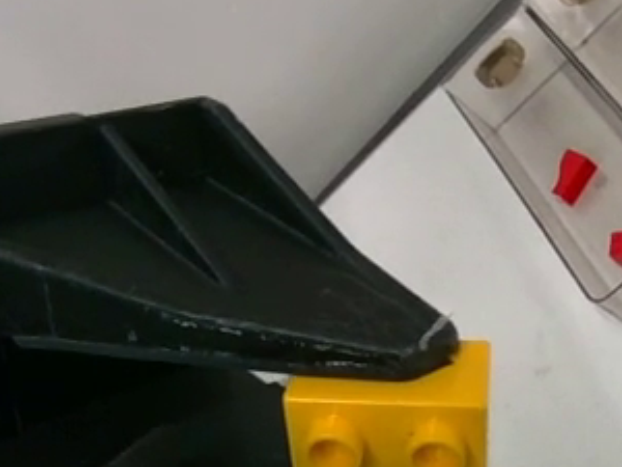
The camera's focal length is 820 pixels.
Let me know the depth of the yellow brick at pixel column 388, row 449. Answer in a sentence. Answer: The z-distance from the camera to the yellow brick at pixel column 388, row 449 is 0.125 metres.
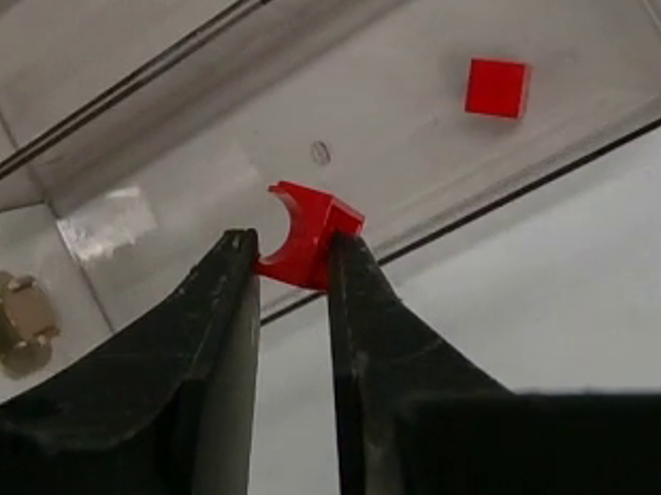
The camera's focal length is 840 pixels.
Let me know the depth of the point at column 446, row 310. Answer in a sentence. Answer: The z-distance from the camera to the point at column 446, row 310 is 0.277 metres.
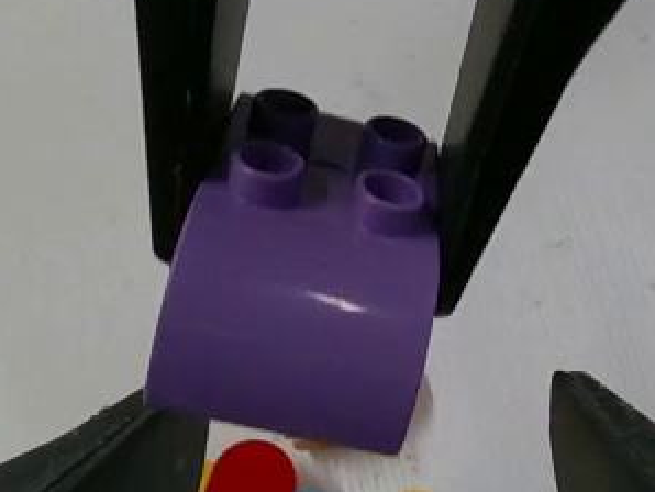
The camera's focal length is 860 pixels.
Let me know the depth of the purple lego at pixel column 300, row 295. Answer in a sentence. Answer: The z-distance from the camera to the purple lego at pixel column 300, row 295 is 0.102 metres.
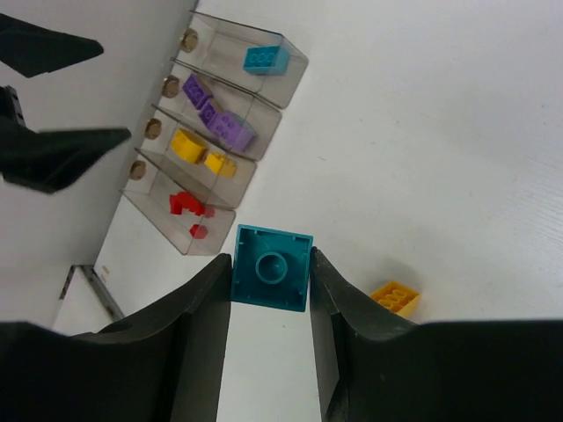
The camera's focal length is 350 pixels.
Let me know the depth of the teal brick at pixel column 271, row 273. Answer in a sentence. Answer: The z-distance from the camera to the teal brick at pixel column 271, row 273 is 0.144 metres.
